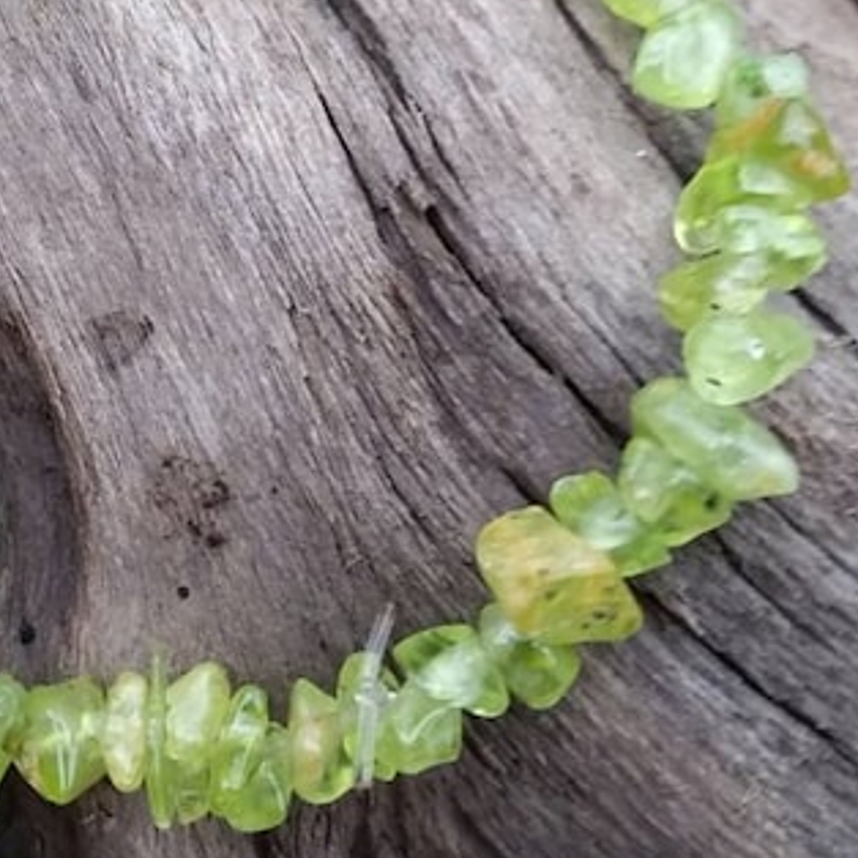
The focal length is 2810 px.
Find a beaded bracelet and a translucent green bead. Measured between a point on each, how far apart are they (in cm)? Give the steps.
Beaded bracelet: pixel (517, 547), depth ≈ 15.4 cm
Translucent green bead: pixel (714, 441), depth ≈ 15.3 cm
Gap across the image ≈ 1.2 cm
Depth gap = 15.4 − 15.3 = 0.1 cm
Straight-line distance = √(gap across the image² + depth gap²) = √(1.2² + 0.1²) = 1.2 cm
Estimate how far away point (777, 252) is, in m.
0.16
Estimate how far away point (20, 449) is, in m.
0.16
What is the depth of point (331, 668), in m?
0.16
